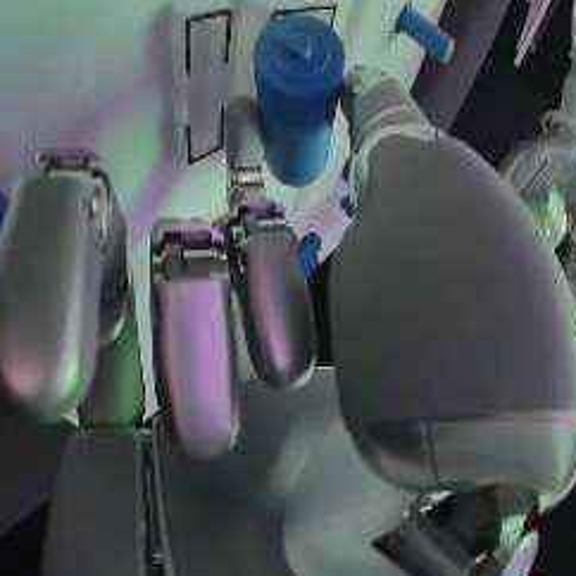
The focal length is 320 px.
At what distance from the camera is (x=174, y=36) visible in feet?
0.308

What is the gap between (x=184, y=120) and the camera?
11.8 cm

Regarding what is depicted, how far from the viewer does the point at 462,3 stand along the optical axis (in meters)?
0.260

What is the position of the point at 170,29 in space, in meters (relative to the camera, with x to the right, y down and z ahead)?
(-0.045, -0.071, 0.094)

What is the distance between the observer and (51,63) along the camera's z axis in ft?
0.237

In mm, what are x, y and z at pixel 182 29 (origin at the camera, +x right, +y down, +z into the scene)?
(-37, -66, 87)

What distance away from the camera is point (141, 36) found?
8.8 cm

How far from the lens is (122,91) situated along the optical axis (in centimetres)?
9.7

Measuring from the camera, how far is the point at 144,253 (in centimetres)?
16.1

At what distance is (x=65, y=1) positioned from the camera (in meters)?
0.063

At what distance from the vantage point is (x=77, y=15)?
0.069 metres

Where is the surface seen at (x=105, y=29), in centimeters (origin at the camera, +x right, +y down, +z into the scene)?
(-6.1, -6.2, 7.8)
